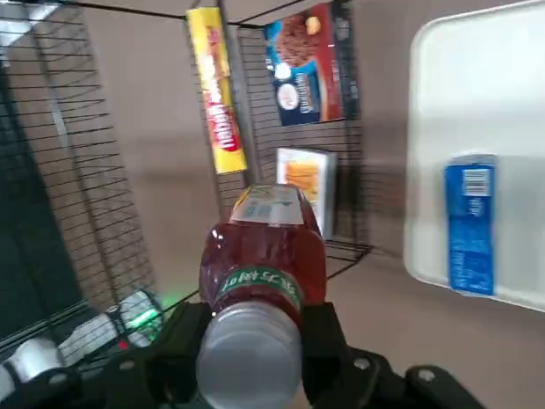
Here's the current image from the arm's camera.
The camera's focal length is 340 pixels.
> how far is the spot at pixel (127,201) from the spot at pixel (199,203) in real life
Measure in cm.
36.4 centimetres.
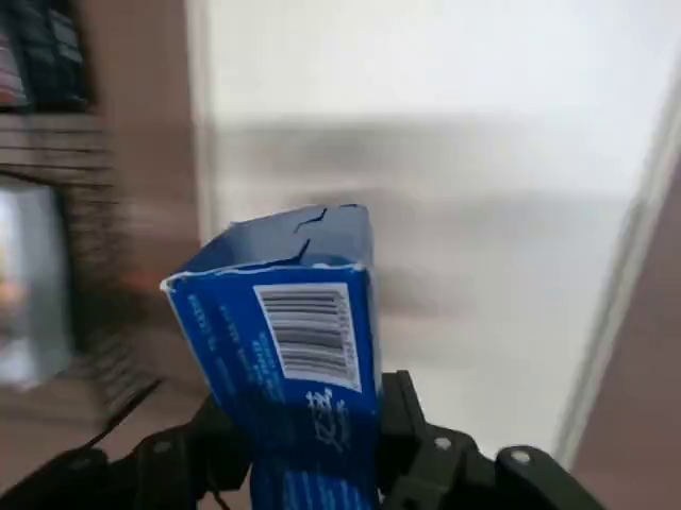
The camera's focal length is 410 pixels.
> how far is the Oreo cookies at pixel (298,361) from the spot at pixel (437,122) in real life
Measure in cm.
18.5 centimetres.
